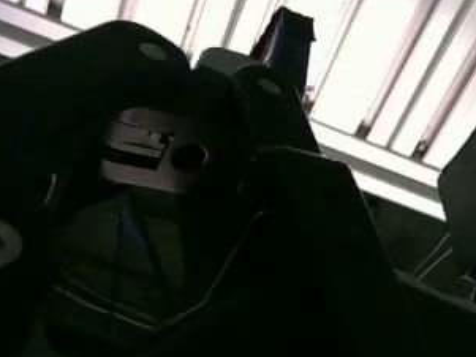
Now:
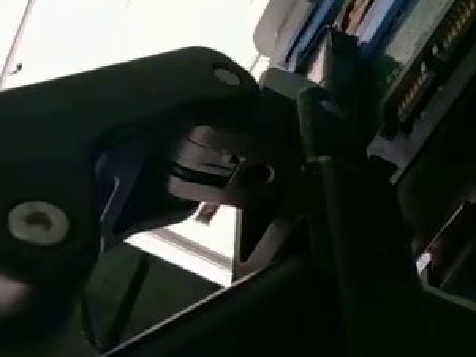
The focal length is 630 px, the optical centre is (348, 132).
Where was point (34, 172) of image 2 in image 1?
on the gripper
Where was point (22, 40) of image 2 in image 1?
out of view
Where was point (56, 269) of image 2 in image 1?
on the gripper
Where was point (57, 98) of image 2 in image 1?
on the gripper
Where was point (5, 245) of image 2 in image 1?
on the gripper
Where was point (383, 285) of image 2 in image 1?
on the gripper
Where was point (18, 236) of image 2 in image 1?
on the gripper
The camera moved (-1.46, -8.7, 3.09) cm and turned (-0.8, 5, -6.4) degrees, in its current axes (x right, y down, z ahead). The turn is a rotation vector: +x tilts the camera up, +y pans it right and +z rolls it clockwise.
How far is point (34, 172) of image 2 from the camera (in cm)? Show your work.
Match in image 1: it moves with the camera, so can't triangulate
Depth by eye: about 7.4 cm
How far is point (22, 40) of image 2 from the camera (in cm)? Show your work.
Match in image 1: out of view, so can't triangulate
Depth by eye: about 30.1 cm
